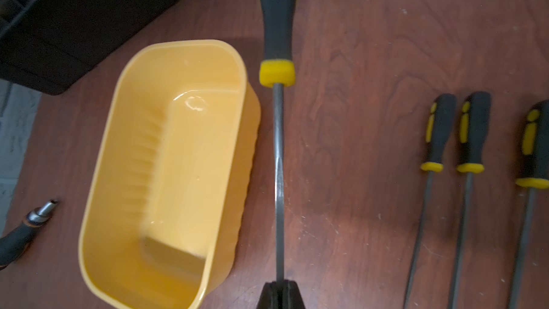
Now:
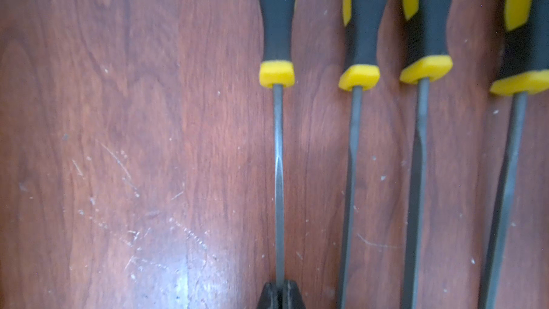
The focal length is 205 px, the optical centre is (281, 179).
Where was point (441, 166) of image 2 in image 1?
[481, 218]
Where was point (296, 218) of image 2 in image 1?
[388, 228]
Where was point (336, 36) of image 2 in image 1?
[422, 144]
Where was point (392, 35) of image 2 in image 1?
[454, 146]
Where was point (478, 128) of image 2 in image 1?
[507, 201]
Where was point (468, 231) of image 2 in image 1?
[499, 260]
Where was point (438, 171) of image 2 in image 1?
[479, 220]
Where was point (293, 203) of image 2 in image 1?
[387, 220]
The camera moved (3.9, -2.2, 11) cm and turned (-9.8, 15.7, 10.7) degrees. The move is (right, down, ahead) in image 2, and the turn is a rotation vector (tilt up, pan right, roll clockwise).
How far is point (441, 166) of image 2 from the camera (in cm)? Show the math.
In image 1: (481, 218)
Lens distortion: small
With the camera's turn undone = (481, 218) rotated by (9.8, -15.7, -10.7) degrees = (392, 153)
Shift in x = 392 − 441 = -49 px
Pixels from centre = 392 − 281 = 111 px
Depth = (focal length × move right − pixels from centre × move ahead) / shift = (205 × 3.9 − 111 × 11) / (-49) = (799.5 − 1221) / (-49) = -421.5 / (-49) = 8.6 cm
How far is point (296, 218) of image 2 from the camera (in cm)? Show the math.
In image 1: (388, 228)
Lens distortion: small
With the camera's turn undone = (388, 228) rotated by (9.8, -15.7, -10.7) degrees = (326, 176)
Shift in y = 176 − 218 = -42 px
Pixels from centre = 176 − 179 = -3 px
Depth = (focal length × move down − pixels from centre × move ahead) / shift = (205 × (-2.2) − (-3) × 11) / (-42) = (-451 − (-33)) / (-42) = -418 / (-42) = 10.0 cm
